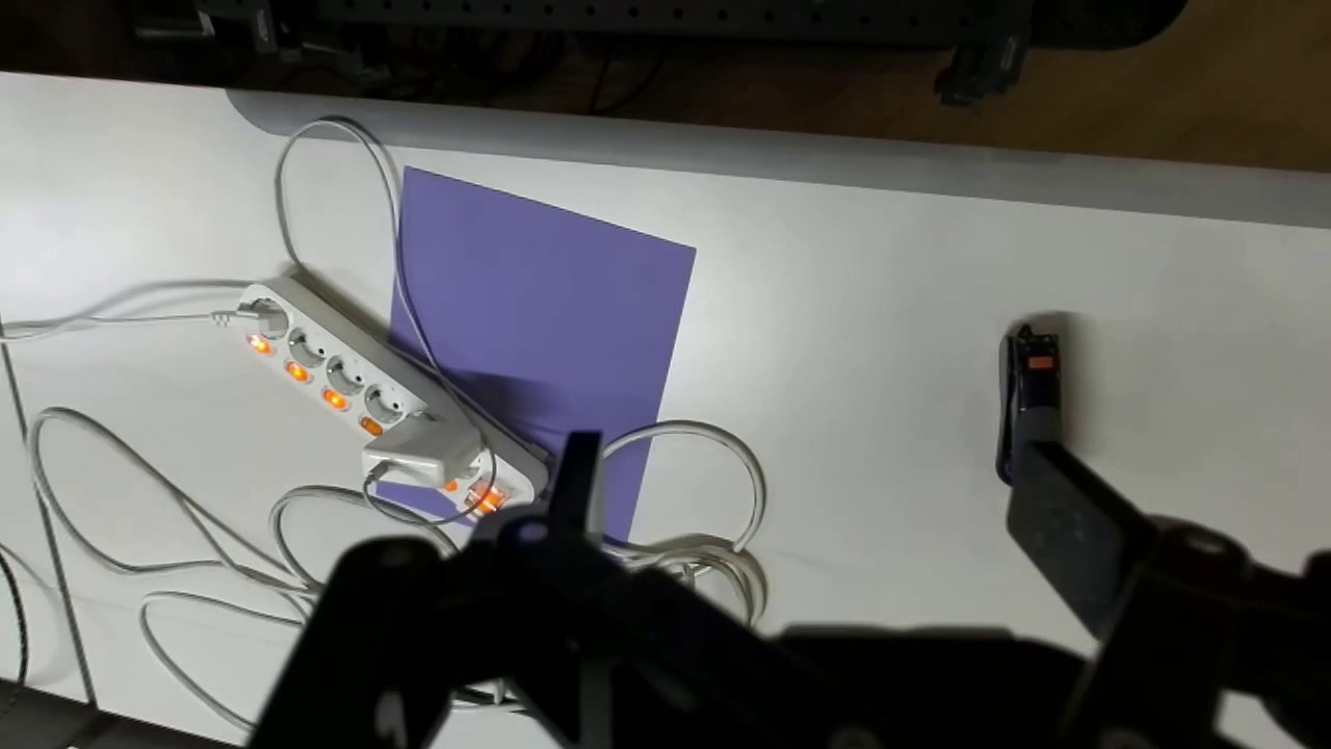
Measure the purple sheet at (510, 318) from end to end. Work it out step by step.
True size ≈ 24.1 cm
Edge pixels: (409, 291), (668, 362)
Apparent size = √((668 - 409)² + (362 - 291)²) = 269 px
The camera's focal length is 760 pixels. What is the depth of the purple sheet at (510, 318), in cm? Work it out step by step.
Depth = focal length × true size / apparent size = 760 × 24.1 / 269 = 68.1 cm
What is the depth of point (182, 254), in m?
0.724
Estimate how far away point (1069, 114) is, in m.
1.264
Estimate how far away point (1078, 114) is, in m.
1.262
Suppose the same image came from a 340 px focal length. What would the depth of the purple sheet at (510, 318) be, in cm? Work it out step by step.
Depth = focal length × true size / apparent size = 340 × 24.1 / 269 = 30.5 cm
